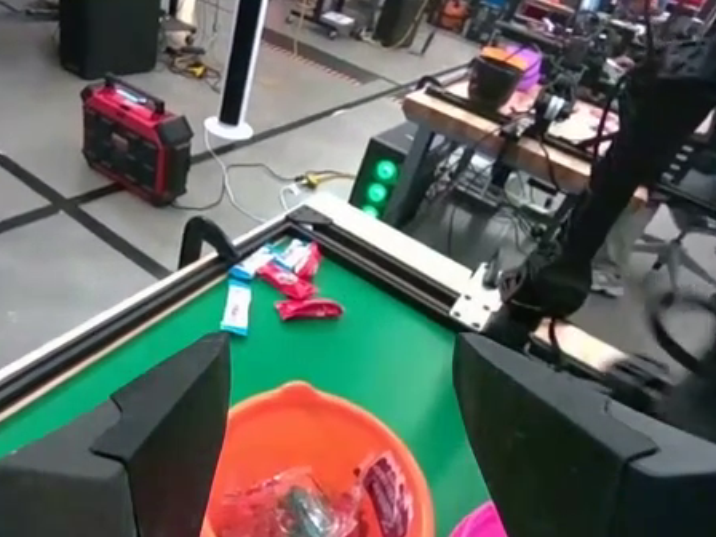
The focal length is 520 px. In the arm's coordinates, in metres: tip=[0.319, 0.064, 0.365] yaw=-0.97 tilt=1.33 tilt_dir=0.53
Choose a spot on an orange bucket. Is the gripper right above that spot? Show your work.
Orange bucket: at (296, 427)
Where the gripper would land: below the picture
Gap right in the picture ≈ 0.048 m
Gap up in the picture ≈ 0.192 m
Picture right, in the arm's axes = (cos(yaw), sin(yaw)) = (cos(-0.97), sin(-0.97)) = (0.565, -0.825)
Picture up, in the arm's axes = (-sin(yaw), cos(yaw)) = (0.825, 0.565)
Move = gap right * picture right + gap up * picture up = 0.048 * (0.565, -0.825) + 0.192 * (0.825, 0.565) = (0.186, 0.069) m
Goal = tip + move = (0.319, 0.064) + (0.186, 0.069) = (0.505, 0.133) m
Distance to move = sqrt(0.186^2 + 0.069^2) = 0.198 m
Lined up (within 0.02 m)? 0.198 >= 0.02, so no
